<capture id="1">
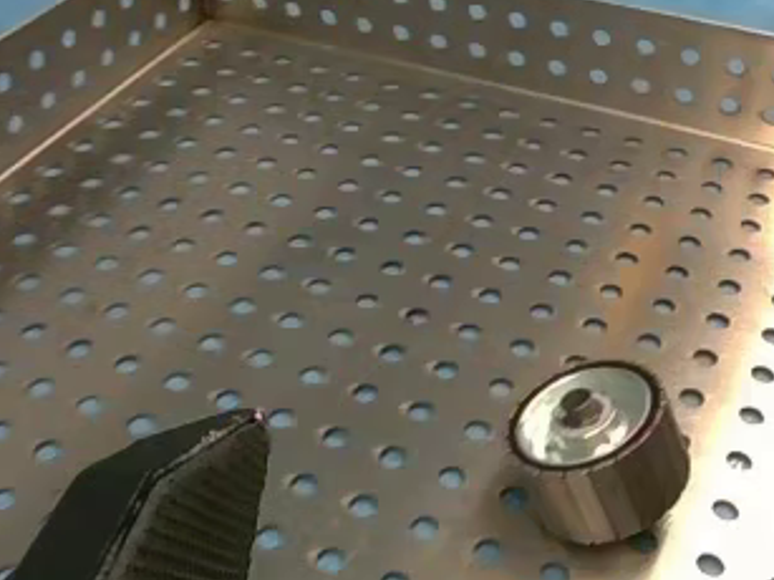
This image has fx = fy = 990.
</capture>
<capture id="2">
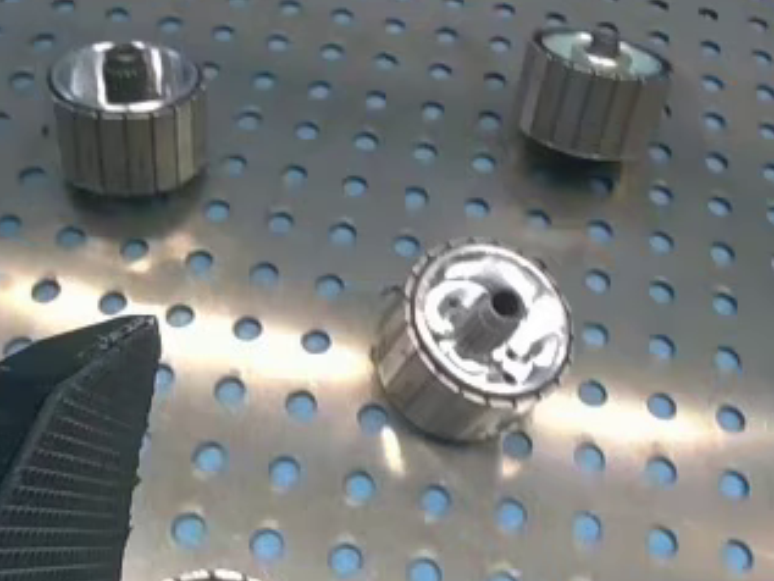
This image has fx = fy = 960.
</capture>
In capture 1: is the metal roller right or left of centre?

right

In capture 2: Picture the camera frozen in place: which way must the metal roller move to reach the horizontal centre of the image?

right

